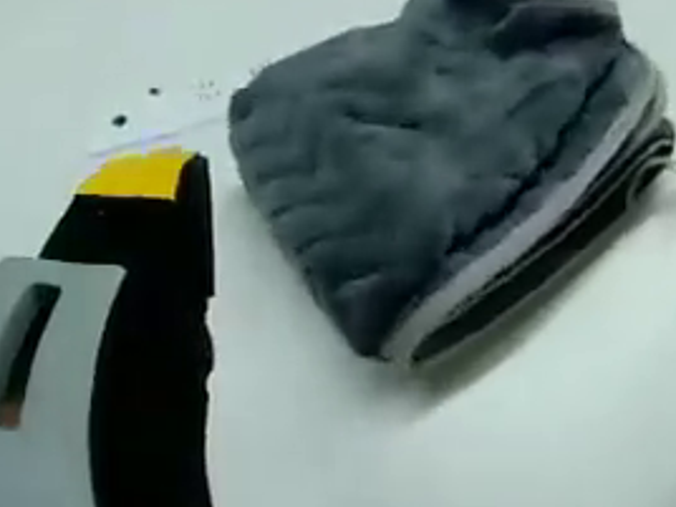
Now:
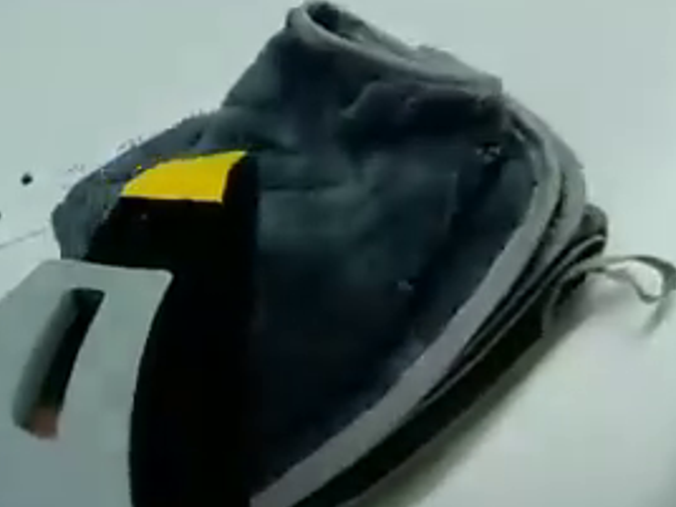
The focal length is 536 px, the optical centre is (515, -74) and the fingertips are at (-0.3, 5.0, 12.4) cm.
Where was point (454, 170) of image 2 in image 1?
[584, 62]
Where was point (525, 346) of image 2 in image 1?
[613, 218]
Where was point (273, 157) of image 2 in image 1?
[440, 51]
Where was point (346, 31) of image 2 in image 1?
out of view
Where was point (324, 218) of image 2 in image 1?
[476, 99]
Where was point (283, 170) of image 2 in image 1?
[447, 60]
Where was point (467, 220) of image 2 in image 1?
[588, 102]
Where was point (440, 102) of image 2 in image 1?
[576, 16]
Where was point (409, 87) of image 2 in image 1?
[553, 5]
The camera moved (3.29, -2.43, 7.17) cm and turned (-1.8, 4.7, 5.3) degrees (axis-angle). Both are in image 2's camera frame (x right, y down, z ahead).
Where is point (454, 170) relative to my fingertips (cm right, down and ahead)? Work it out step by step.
Match in image 1: (584, 62)
Lens distortion: too large to triangulate
Depth by eye ≈ 14.1 cm
Right of the camera ≈ -1.7 cm
Down from the camera ≈ 7.0 cm
Offset = (right, down, depth) - fingertips = (-1.7, 7.0, 14.1) - (-0.3, 5.0, 12.4) = (-1.4, 2.0, 1.7) cm
If I closed now, would that point be between the fingertips? no
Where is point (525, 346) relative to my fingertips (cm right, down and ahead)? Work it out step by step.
Match in image 1: (613, 218)
Lens distortion: too large to triangulate
Depth by eye ≈ 14.5 cm
Right of the camera ≈ 0.4 cm
Down from the camera ≈ 14.7 cm
Offset = (right, down, depth) - fingertips = (0.4, 14.7, 14.5) - (-0.3, 5.0, 12.4) = (0.7, 9.7, 2.1) cm
If I closed now, would that point be between the fingertips? no
